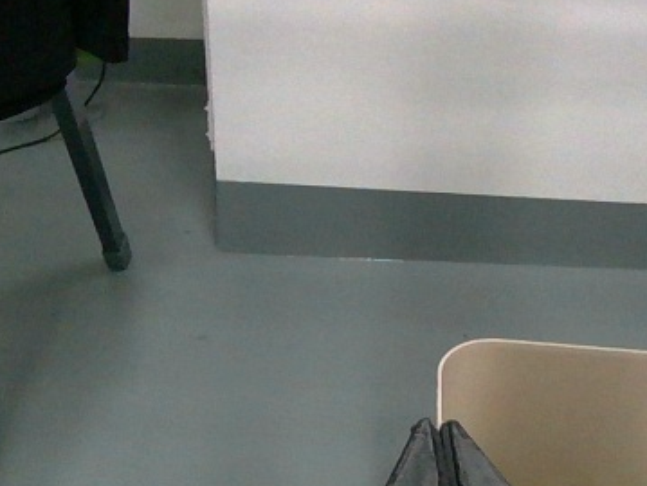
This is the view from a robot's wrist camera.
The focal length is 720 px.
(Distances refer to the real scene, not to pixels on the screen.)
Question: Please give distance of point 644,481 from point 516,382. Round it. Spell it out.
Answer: seventeen centimetres

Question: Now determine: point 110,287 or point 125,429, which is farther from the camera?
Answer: point 110,287

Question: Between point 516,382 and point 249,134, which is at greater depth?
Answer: point 249,134

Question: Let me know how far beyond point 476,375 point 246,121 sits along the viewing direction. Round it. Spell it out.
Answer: forty-eight centimetres

